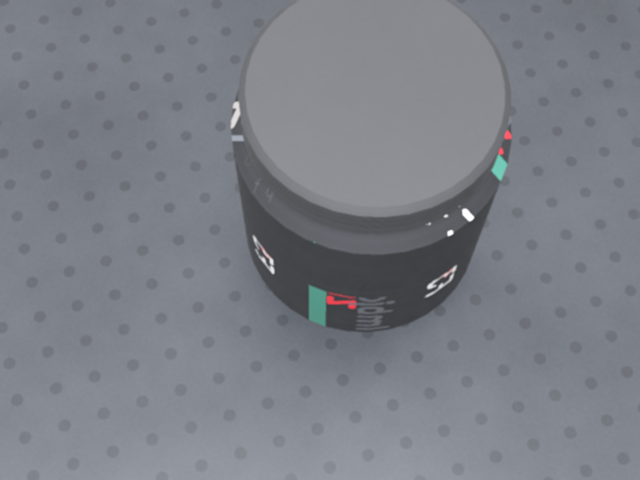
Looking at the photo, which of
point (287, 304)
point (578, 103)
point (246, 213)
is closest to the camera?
point (246, 213)

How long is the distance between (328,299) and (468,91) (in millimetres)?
82

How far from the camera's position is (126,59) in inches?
15.58

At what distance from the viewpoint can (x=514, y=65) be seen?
1.298 feet

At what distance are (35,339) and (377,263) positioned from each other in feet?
0.43

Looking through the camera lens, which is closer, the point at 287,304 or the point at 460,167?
the point at 460,167

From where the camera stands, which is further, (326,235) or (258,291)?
(258,291)

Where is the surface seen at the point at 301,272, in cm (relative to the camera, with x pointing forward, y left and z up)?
(31.1, 0.6, -1.0)

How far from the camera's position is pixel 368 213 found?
0.27 m

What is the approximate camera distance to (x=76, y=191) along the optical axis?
0.37m

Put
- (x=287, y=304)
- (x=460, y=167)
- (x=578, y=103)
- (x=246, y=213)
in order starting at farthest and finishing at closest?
(x=578, y=103), (x=287, y=304), (x=246, y=213), (x=460, y=167)

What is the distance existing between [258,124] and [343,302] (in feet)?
0.24

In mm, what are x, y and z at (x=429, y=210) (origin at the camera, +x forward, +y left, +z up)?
(270, -29, 8)

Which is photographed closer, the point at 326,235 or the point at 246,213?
the point at 326,235

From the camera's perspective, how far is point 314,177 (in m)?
0.27

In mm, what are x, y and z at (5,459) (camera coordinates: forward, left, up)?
(337, 102, -71)

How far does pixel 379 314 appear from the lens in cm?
33.2

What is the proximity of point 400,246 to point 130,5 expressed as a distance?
18.1 centimetres

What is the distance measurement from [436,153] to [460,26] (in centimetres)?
4.0

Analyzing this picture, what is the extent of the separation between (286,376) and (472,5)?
0.17m

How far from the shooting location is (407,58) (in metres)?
0.28

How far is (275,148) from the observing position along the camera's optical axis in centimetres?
27.3

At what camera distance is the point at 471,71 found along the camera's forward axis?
0.28m
